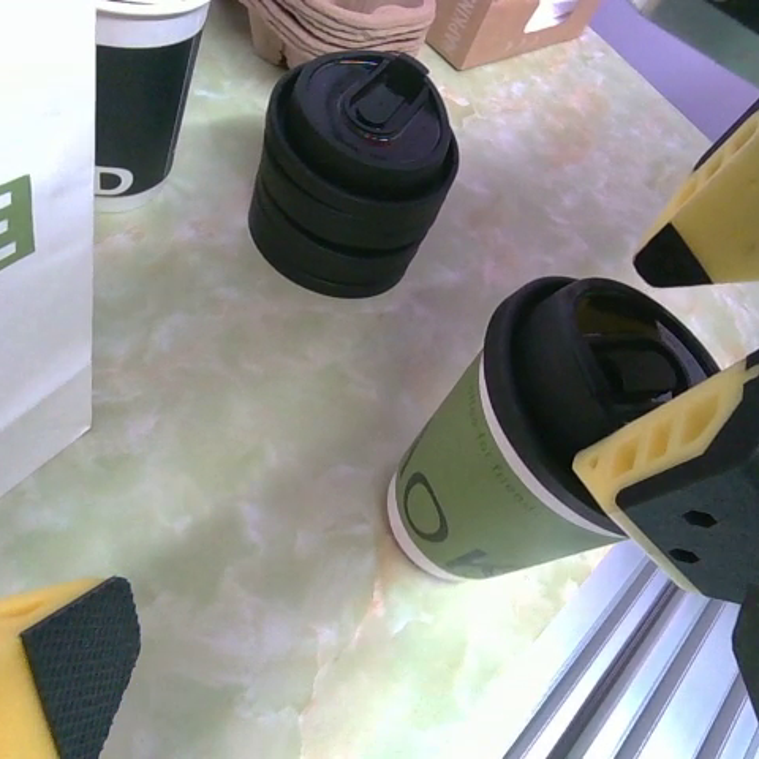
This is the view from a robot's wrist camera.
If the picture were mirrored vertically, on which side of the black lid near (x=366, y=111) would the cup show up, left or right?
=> right
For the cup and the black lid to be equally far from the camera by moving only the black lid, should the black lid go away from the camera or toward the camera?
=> toward the camera
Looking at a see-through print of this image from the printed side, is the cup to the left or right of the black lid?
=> right
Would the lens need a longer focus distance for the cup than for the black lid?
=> no
